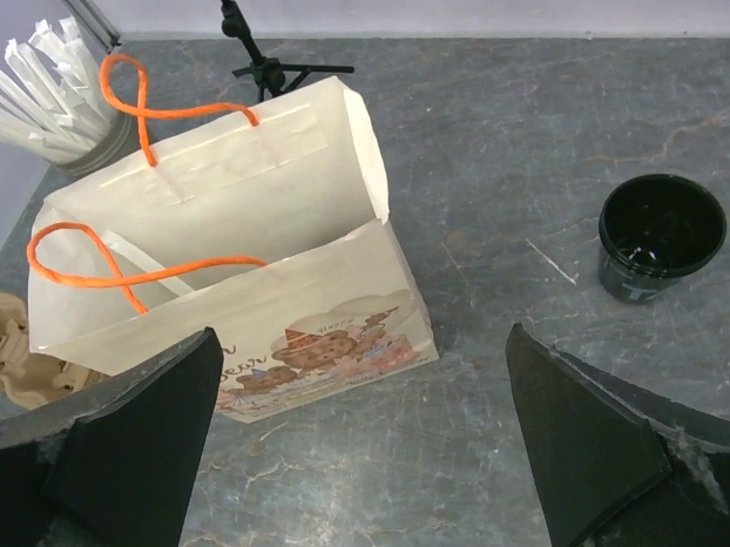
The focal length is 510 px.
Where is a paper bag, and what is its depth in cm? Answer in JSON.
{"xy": [265, 190], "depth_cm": 38.4}
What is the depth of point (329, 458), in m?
0.49
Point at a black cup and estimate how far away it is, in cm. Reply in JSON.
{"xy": [662, 220], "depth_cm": 43.9}
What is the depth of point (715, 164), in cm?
51.7
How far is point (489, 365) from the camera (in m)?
0.49
